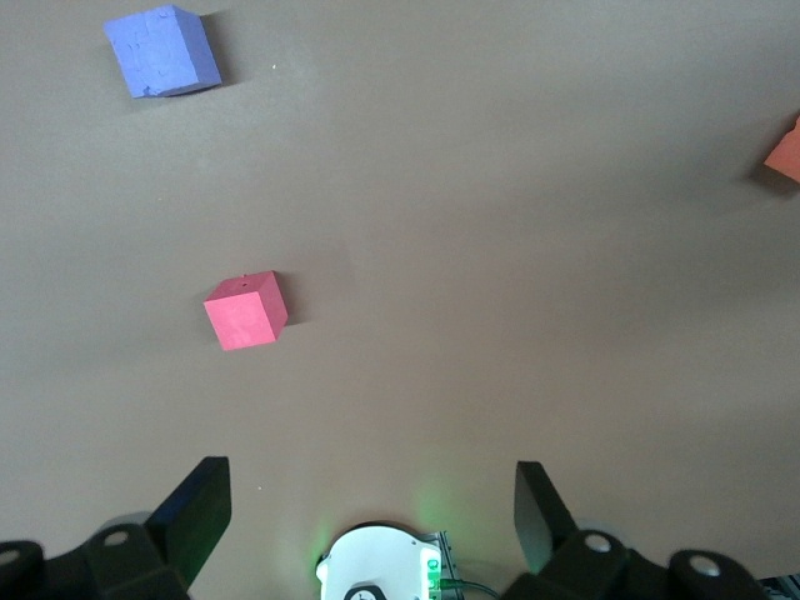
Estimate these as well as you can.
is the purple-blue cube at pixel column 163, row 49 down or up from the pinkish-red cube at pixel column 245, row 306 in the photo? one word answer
up
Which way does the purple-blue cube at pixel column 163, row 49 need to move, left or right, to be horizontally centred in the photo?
right
